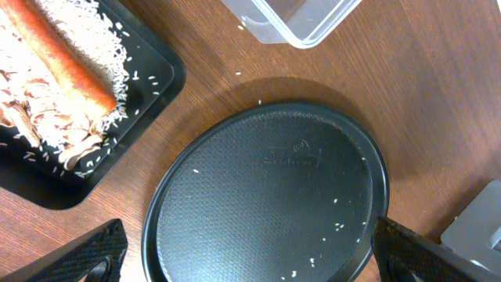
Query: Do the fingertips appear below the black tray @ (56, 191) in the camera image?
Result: yes
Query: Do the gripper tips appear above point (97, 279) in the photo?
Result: yes
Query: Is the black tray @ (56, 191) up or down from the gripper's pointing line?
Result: down
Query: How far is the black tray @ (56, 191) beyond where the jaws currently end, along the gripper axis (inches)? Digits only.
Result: 5.5
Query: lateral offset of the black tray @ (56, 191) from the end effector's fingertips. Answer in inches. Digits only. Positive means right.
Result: -7.9
